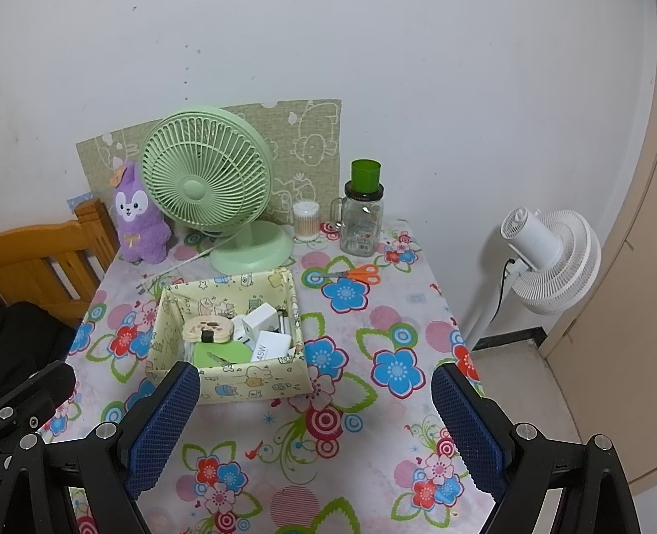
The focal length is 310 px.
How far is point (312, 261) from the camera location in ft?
1.972

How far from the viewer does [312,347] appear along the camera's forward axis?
17.84 inches

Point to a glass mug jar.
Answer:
(361, 220)

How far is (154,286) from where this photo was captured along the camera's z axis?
1.791 ft

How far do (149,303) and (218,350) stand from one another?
228mm

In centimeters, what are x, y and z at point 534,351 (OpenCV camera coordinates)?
(102.0, 40.0, 123.2)

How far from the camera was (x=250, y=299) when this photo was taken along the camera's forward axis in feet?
1.475

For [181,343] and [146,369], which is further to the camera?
[181,343]

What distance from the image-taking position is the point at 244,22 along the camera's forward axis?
1.360 ft

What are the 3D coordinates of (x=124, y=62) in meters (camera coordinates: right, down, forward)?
(-0.391, -0.410, 0.405)

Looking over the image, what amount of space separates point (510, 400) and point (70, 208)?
1.689 m

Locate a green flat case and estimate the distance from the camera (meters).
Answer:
(221, 354), 0.389 meters

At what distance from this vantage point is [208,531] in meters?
0.239

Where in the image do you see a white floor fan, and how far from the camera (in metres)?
(546,258), 0.610 metres

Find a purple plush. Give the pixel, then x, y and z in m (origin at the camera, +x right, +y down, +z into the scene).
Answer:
[135,214], at (-0.392, -0.112, 0.536)

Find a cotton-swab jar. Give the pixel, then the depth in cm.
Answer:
[306, 218], 61.4 cm

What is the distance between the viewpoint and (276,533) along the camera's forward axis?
0.248 metres

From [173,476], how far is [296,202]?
0.542 m

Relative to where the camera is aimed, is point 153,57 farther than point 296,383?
Yes

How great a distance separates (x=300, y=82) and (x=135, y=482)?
0.610 metres

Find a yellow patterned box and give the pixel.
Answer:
(245, 381)

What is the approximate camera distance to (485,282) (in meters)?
0.933

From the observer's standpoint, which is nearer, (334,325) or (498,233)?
(334,325)
